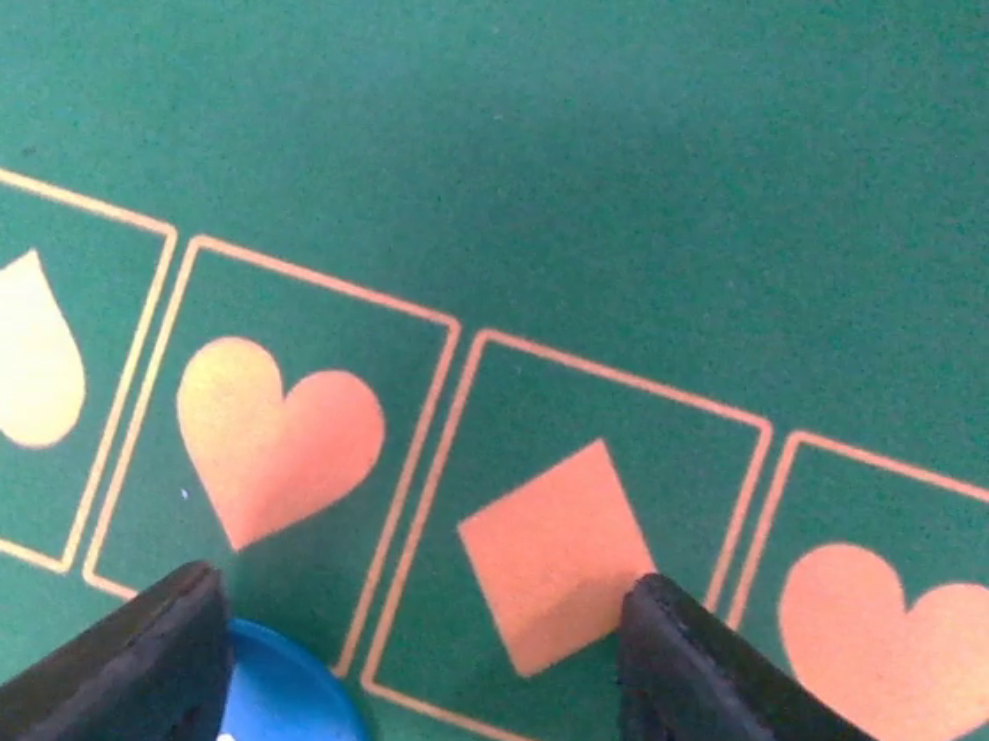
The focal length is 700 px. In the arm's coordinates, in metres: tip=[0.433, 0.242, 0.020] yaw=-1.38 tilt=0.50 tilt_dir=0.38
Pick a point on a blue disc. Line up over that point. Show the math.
Blue disc: at (291, 731)
Where the gripper would land: (434, 600)
Offset right in the picture ≈ -0.021 m
Offset up in the picture ≈ -0.018 m
Picture right, in the arm's axes = (cos(yaw), sin(yaw)) = (cos(-1.38), sin(-1.38)) = (0.190, -0.982)
Picture up, in the arm's axes = (-sin(yaw), cos(yaw)) = (0.982, 0.190)
Move = offset right × picture right + offset up × picture up = -0.021 × (0.190, -0.982) + (-0.018) × (0.982, 0.190) = (-0.022, 0.017) m
Goal = tip + move = (0.433, 0.242) + (-0.022, 0.017) = (0.411, 0.259) m
Length of the move = √((-0.022)² + 0.017²) = 0.028 m
Lined up to begin with (within 0.02 m)? 0.028 ≥ 0.02, so no
